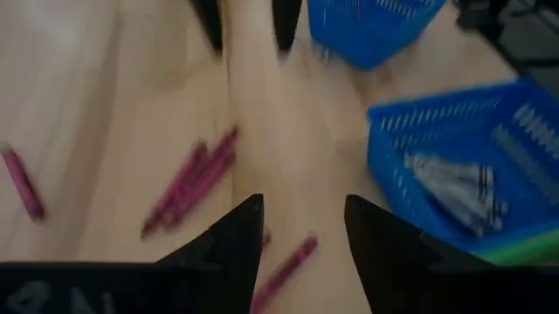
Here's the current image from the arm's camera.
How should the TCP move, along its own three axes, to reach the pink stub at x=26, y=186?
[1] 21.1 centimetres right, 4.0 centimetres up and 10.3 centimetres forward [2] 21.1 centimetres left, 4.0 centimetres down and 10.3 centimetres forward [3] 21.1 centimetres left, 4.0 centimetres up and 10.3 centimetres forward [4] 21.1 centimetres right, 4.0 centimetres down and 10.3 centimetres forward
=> 2
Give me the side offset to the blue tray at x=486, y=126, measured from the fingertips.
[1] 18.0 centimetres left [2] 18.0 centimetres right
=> 2
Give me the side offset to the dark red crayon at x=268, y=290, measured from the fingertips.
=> 1.9 centimetres left
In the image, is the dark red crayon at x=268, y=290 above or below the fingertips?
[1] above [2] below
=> 2
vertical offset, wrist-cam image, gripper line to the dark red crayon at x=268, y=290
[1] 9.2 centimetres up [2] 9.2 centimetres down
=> 2
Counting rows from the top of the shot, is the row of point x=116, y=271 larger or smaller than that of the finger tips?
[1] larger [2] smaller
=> 1
